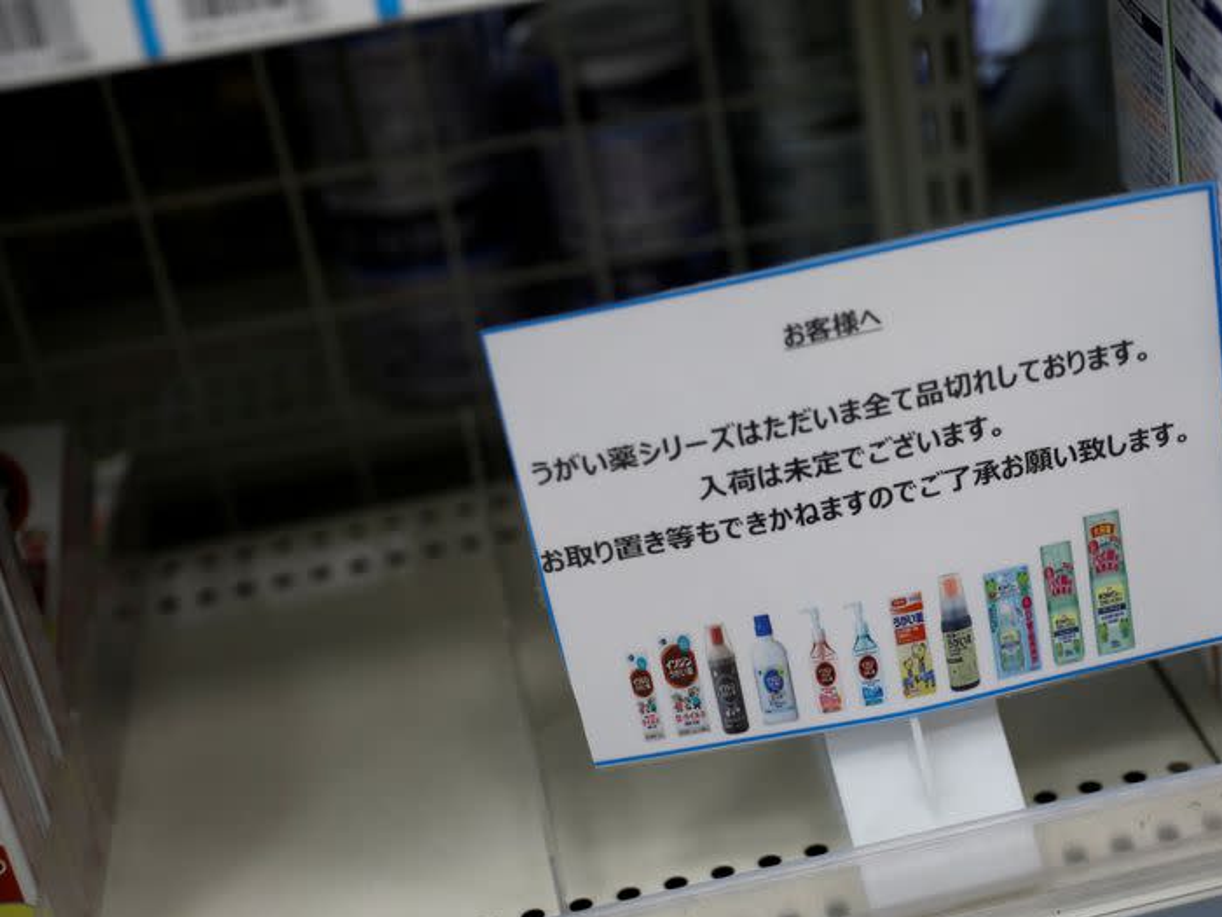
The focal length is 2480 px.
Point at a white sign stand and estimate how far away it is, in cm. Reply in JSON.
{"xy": [931, 800], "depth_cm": 67.2}
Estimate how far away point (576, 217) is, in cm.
87.7
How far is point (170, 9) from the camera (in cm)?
56.4
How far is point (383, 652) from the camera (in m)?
0.81
